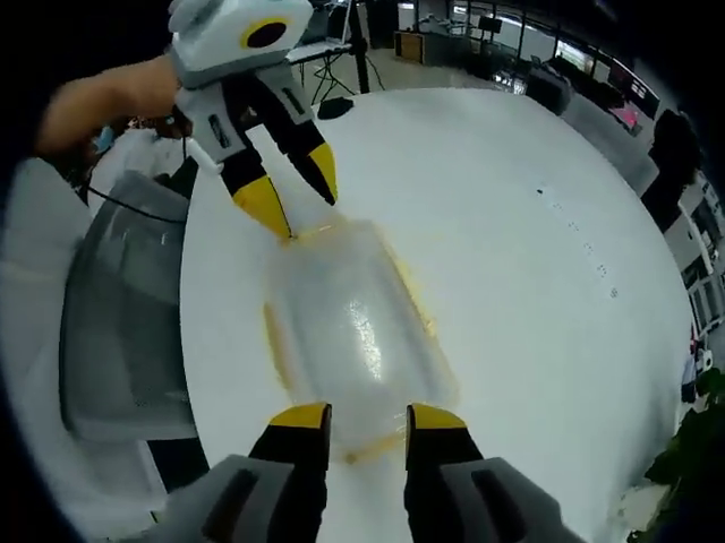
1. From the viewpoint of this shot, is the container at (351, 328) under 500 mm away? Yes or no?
yes
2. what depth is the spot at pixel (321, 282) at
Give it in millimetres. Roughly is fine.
259 mm
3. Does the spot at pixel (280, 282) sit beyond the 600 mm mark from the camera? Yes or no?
no
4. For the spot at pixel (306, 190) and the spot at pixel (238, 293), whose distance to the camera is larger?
the spot at pixel (306, 190)
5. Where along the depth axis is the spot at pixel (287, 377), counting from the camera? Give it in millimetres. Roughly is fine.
218 mm
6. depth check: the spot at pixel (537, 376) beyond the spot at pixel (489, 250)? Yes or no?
no
